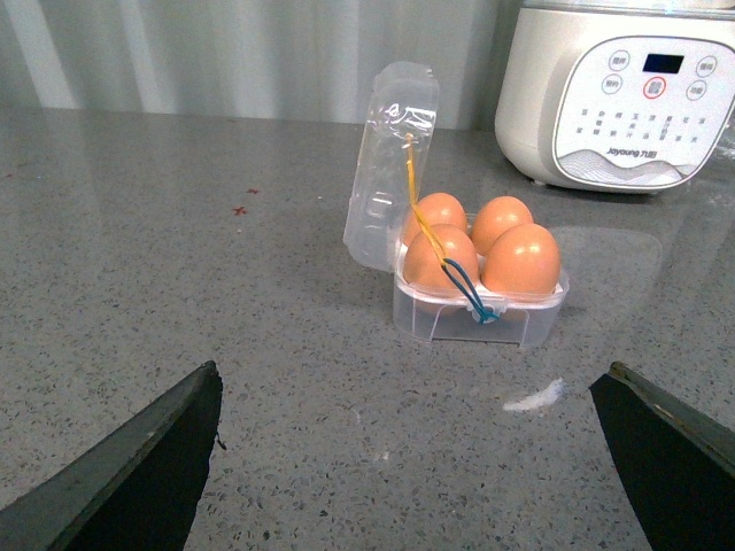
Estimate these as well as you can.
<question>Let me know whether point (555, 501) is farther from the camera than 30 centimetres.</question>
<answer>no</answer>
<question>Point (380, 88) further away than point (80, 462)?</question>
<answer>yes</answer>
<question>how far apart point (80, 462) and point (527, 84)
I need it in cm. No need to be exact.</question>
<answer>49 centimetres</answer>
<question>Point (451, 367) from point (401, 256), distance? I need it in cm. No need to be exact.</question>
<answer>7 centimetres</answer>
<question>From this vantage point, how far off is point (451, 367)? I need it in cm. No need to be exact.</question>
<answer>25 centimetres</answer>
<question>Determine whether point (401, 256) or point (534, 459) is closer to the camera.</question>
<answer>point (534, 459)</answer>
<question>Find the distance between point (527, 84) and the camera. I need it in cm. No need to be exact.</question>
<answer>46 centimetres</answer>
<question>Measure how far point (380, 88) and point (534, 459) are from each other. I need it in cm. No need to be exact.</question>
<answer>17 centimetres</answer>
